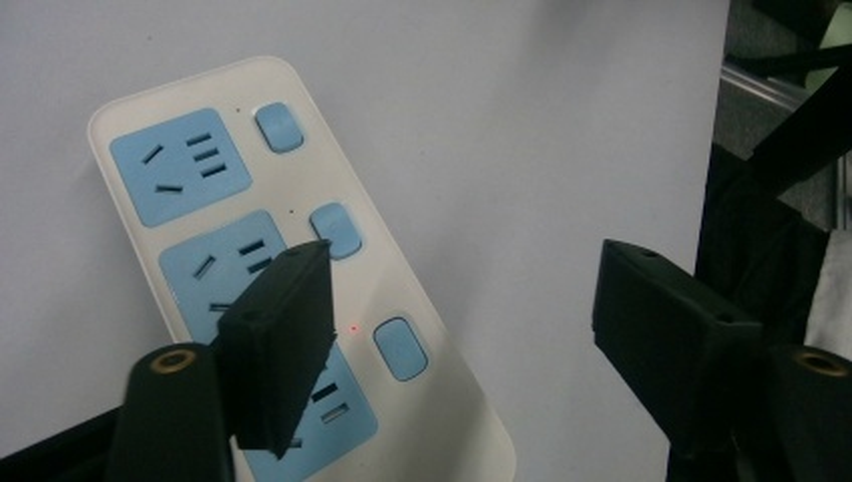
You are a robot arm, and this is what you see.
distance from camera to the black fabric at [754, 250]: 30.9 cm
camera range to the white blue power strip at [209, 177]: 13.8 cm
